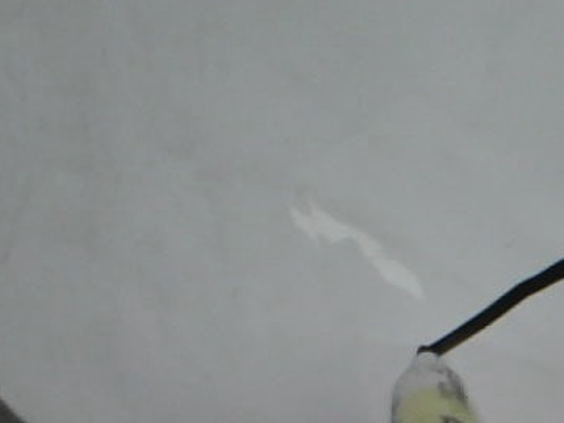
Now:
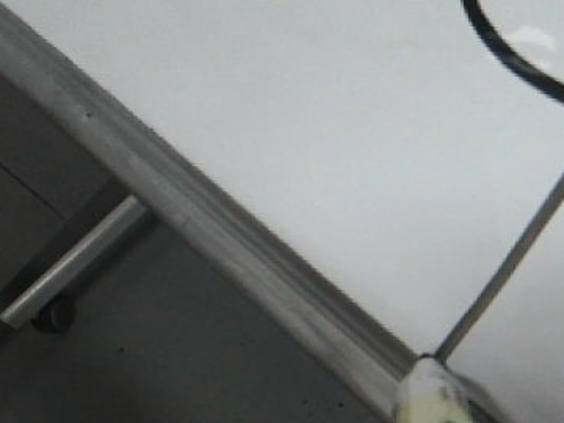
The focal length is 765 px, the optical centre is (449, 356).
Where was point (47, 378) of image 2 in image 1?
out of view
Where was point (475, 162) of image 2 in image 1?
out of view
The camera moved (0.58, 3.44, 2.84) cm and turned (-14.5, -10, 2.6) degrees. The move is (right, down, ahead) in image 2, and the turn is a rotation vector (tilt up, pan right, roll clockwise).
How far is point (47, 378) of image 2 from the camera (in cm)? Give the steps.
Same point in image 1: out of view, so can't triangulate
Depth ≈ 117.7 cm
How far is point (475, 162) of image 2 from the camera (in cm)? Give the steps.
Same point in image 1: out of view, so can't triangulate
Depth ≈ 16.4 cm
